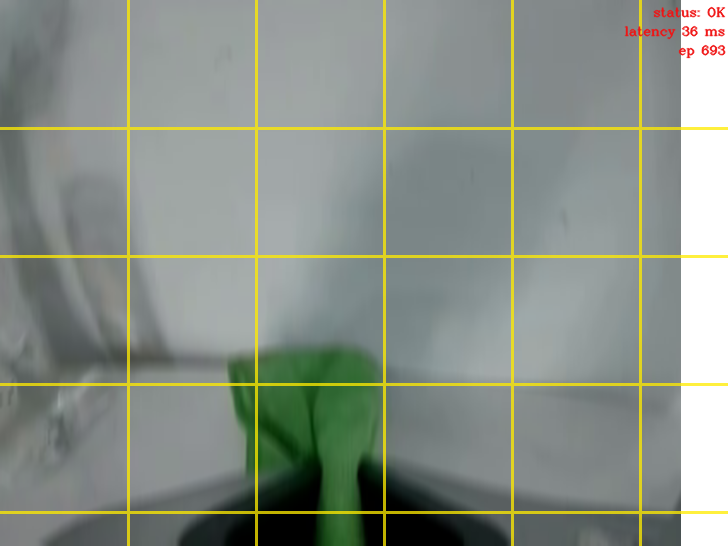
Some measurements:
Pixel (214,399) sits 126 millimetres from the camera.
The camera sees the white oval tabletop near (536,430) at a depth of 123 millimetres.
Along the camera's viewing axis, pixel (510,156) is 113 millimetres out.
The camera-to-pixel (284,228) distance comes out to 132 millimetres.
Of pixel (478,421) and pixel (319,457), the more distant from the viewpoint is pixel (478,421).
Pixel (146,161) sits 119 millimetres from the camera.
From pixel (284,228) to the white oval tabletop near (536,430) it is 198 millimetres.
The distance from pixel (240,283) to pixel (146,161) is 85 millimetres.
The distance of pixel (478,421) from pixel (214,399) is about 160 millimetres.
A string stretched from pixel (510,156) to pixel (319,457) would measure 165 millimetres.
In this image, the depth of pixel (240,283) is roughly 144 millimetres.
